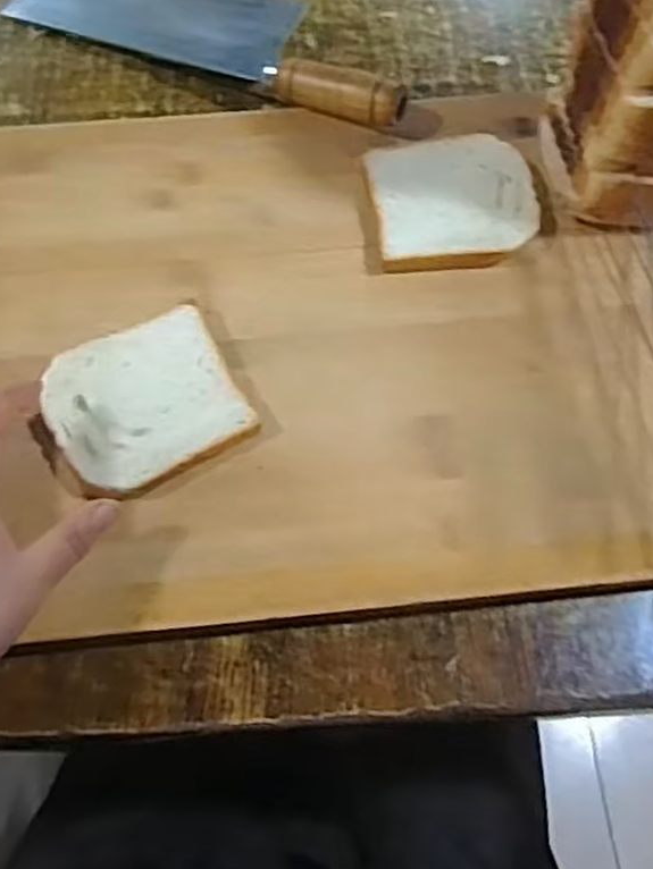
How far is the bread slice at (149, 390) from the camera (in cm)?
47.2
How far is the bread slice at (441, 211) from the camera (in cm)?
53.4
